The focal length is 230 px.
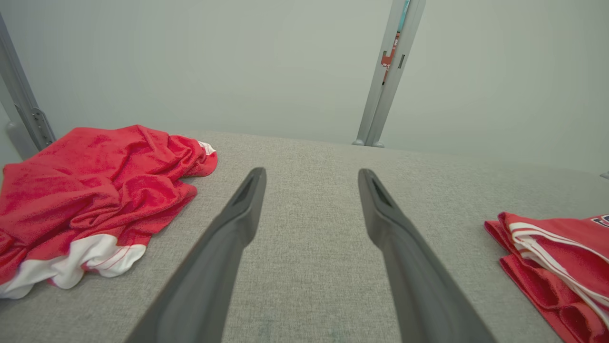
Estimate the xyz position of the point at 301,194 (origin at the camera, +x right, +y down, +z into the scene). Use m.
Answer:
(-0.003, 0.036, 0.272)

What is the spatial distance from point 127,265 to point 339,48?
0.61 m

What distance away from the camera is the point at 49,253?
15.5 cm

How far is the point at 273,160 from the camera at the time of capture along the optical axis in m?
0.33

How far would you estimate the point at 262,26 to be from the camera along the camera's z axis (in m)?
0.57

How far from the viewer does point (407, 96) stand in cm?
66.8

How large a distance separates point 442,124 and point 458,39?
240 mm

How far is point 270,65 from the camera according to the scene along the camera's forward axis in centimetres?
62.0

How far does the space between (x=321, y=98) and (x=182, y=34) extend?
394mm

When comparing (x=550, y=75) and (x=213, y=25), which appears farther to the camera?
(x=550, y=75)

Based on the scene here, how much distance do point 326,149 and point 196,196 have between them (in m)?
0.21

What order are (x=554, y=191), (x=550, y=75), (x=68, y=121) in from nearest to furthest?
(x=554, y=191) < (x=550, y=75) < (x=68, y=121)

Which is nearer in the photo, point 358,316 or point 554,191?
point 358,316

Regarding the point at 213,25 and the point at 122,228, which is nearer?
the point at 122,228

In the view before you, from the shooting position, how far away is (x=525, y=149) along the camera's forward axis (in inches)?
30.09

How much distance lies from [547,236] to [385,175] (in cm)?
17.8

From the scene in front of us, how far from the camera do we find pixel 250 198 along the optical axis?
3.31 inches

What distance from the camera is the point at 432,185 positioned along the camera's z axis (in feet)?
1.07

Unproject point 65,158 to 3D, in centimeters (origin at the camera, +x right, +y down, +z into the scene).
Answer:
(-23.7, -0.4, 22.0)

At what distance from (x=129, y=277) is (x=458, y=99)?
0.82m

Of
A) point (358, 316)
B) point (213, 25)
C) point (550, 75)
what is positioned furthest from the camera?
point (550, 75)

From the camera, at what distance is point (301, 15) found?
55.8 cm

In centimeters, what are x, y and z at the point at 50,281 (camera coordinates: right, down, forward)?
(-19.2, 9.0, 16.3)
